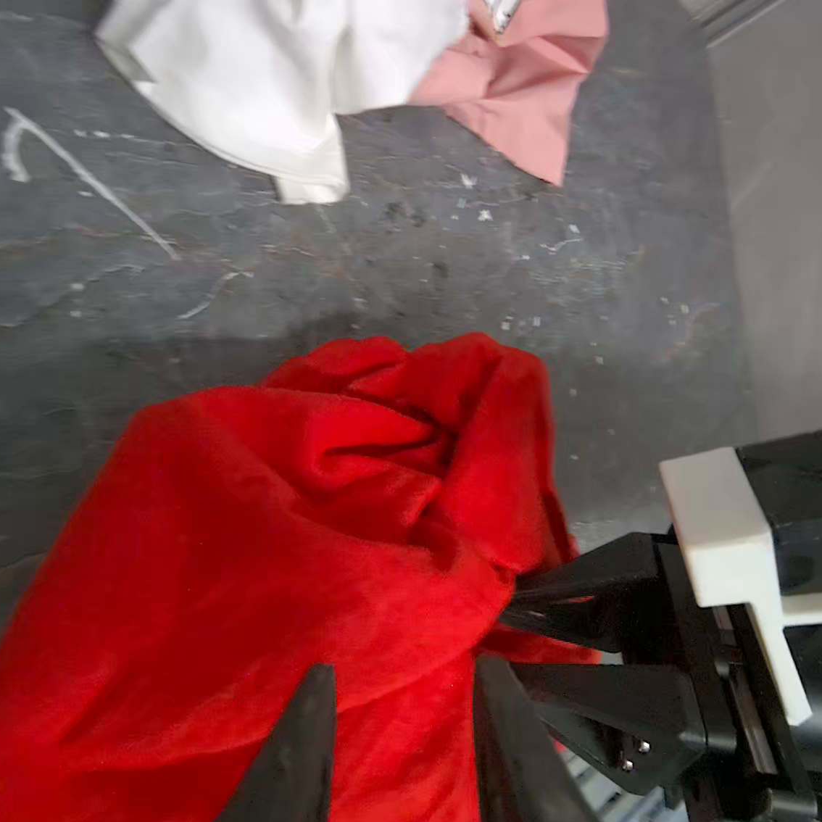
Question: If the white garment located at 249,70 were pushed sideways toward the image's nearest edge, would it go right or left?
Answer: left

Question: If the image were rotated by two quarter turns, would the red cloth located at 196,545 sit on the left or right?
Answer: right

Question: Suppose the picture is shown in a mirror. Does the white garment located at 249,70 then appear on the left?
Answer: no

